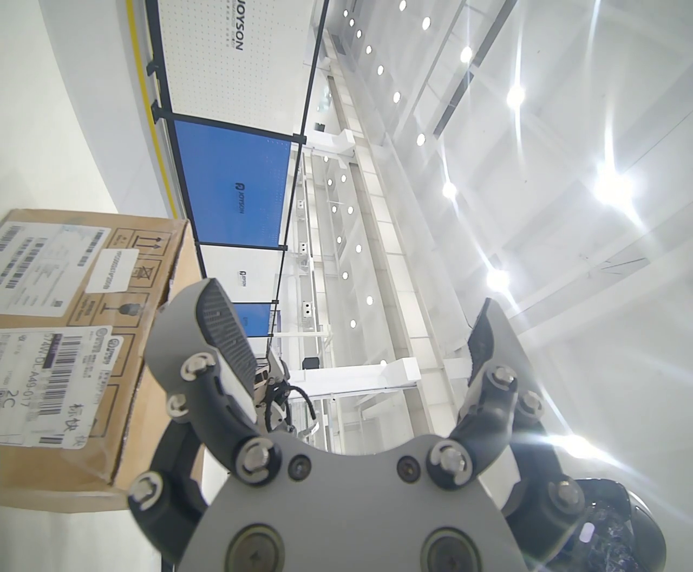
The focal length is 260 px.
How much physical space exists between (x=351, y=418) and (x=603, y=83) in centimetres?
828.9

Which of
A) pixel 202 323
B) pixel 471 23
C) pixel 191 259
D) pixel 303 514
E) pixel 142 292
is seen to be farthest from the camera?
pixel 471 23

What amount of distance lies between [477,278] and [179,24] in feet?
17.60

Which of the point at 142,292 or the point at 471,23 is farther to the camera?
the point at 471,23

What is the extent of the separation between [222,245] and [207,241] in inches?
6.82

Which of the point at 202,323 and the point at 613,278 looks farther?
the point at 613,278

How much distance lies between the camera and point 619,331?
323.3cm

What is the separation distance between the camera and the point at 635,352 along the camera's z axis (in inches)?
120.67

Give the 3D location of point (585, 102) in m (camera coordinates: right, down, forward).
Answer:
(3.314, -2.637, 3.360)

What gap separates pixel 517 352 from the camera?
8.9 cm

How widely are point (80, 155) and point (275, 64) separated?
203.2 cm

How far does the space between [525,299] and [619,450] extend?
97.00 inches

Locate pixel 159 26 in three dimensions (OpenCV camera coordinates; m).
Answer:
(-1.240, -1.646, 1.471)

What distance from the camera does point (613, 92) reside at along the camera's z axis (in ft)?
9.94

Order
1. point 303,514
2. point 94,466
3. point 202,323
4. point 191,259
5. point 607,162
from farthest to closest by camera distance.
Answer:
point 607,162 > point 191,259 > point 94,466 > point 202,323 > point 303,514

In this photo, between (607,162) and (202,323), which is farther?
(607,162)

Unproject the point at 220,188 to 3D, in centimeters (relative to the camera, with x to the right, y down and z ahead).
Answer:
(-131.8, -96.8, 251.3)

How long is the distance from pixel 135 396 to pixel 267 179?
8.891 ft

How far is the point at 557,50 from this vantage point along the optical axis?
3523mm

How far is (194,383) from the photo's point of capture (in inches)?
2.84

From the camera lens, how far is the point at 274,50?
1.69m

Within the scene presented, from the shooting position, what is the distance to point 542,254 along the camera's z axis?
4.14 metres

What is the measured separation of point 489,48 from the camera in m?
4.54
